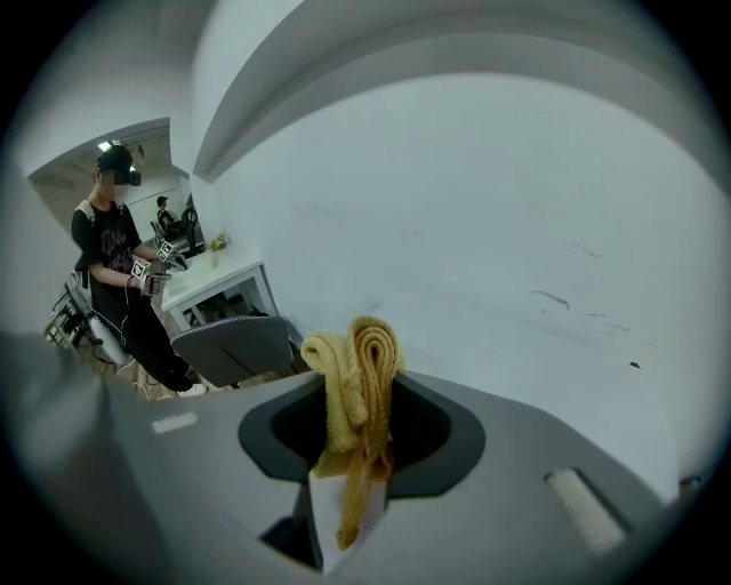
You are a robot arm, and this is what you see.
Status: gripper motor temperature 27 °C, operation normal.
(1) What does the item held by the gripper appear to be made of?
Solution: It appears to be made of soft, textured fabric.
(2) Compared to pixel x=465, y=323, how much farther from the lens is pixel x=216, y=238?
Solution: 0.888 m
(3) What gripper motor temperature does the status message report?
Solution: The reported gripper motor temperature is 27 °C.
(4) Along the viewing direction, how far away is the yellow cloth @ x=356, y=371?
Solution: 0.082 m
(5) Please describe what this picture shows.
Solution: A wide-angle view from a gripper shows a folded yellow cloth held in the foreground, with a pale wall behind it and, to the left, a person in dark clothing wearing a headset and standing near a white table and a grey chair.
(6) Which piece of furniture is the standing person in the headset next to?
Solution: A white table
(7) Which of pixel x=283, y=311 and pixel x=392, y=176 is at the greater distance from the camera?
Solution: pixel x=283, y=311
